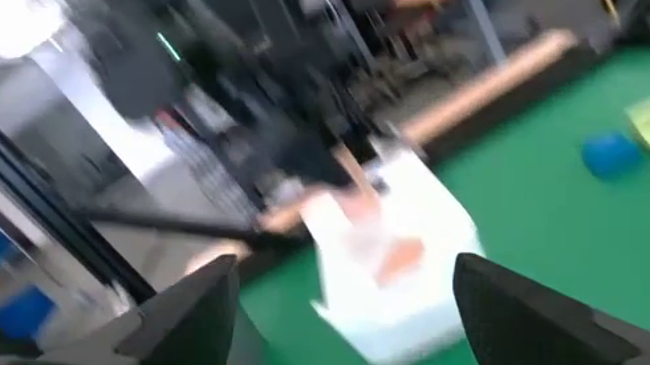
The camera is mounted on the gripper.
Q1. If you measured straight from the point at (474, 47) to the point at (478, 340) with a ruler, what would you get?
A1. The real-world distance between the point at (474, 47) and the point at (478, 340) is approximately 3.632 meters.

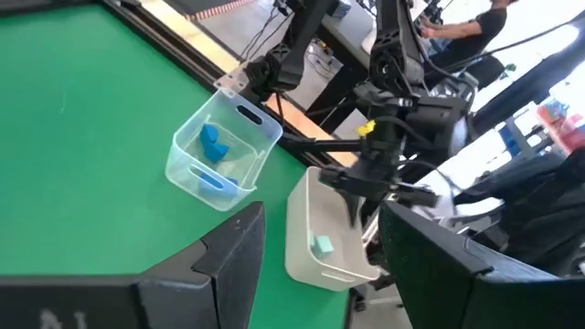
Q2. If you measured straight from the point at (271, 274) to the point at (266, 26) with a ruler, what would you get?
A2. The real-world distance between the point at (271, 274) and the point at (266, 26) is approximately 3.187 meters.

